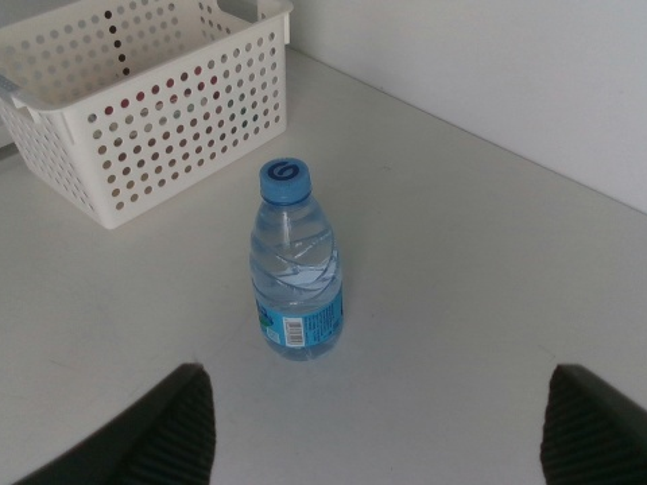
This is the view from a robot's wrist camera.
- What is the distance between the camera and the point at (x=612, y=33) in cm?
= 51.0
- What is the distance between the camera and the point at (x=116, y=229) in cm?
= 60.0
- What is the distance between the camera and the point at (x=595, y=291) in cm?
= 50.6
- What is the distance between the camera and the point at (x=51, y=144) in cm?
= 53.3
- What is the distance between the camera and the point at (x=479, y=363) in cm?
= 46.2
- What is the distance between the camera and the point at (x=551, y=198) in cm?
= 59.8
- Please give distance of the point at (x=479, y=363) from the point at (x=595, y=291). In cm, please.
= 12.9
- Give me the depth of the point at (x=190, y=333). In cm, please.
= 50.1
